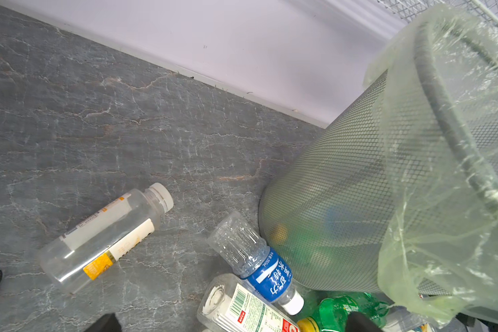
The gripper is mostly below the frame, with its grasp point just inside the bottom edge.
Estimate the left/right move needed to align the gripper with the blue-labelled bottle @ (x=256, y=262). [inches] Use signs: + is left.
-1.6

Does the green bottle @ (x=323, y=325) lie closer than 30 inches to the tips of the claw? Write 1 for yes and 0 for no.
1

How much farther forward along the approach axis is the blue-labelled bottle @ (x=256, y=262) than the fingertips (inches)?
6.9

